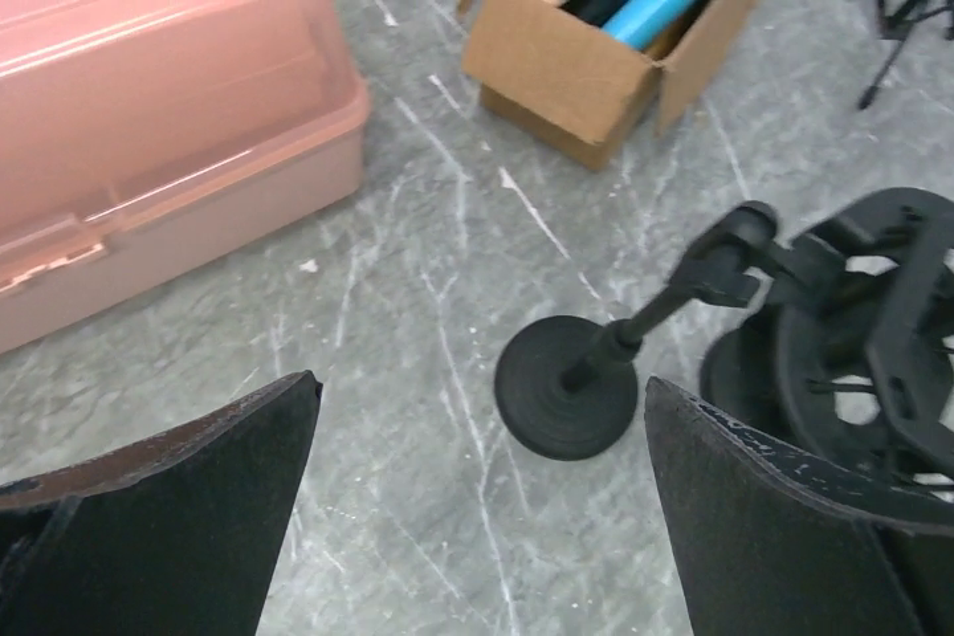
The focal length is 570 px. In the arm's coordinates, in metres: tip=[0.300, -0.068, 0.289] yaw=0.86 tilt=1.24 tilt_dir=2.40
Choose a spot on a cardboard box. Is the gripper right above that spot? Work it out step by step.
Cardboard box: at (567, 82)
Spot straight below the gripper: (452, 478)
Gap right in the image ≈ 0.065 m
Gap up in the image ≈ 0.253 m
Image right, in the arm's axes = (cos(yaw), sin(yaw)) = (cos(0.86), sin(0.86)) = (0.652, 0.758)
Image up, in the arm's axes = (-sin(yaw), cos(yaw)) = (-0.758, 0.652)
Move = gap right × image right + gap up × image up = 0.065 × (0.652, 0.758) + 0.253 × (-0.758, 0.652) = (-0.149, 0.214) m
New position = tip + move = (0.300, -0.068) + (-0.149, 0.214) = (0.151, 0.146) m
Distance to move = √((-0.149)² + 0.214²) = 0.261 m
Lined up (within 0.02 m)? 0.261 ≥ 0.02, so no
